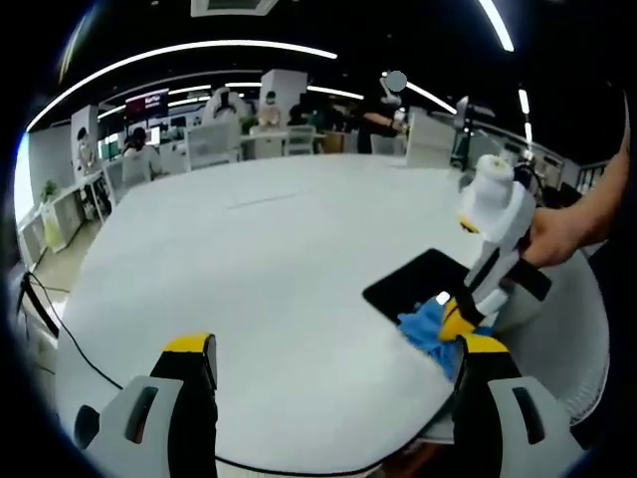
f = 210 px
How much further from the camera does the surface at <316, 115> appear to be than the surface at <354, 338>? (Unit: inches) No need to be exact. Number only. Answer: 143
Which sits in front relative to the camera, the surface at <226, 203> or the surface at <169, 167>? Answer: surface at <226, 203>
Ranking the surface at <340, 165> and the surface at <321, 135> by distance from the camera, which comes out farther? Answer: surface at <321, 135>
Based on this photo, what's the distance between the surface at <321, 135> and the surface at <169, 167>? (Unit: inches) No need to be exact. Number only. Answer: 110
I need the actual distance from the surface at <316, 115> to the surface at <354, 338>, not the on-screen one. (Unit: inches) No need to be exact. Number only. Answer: 181
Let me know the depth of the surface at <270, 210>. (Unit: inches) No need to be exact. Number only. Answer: 20
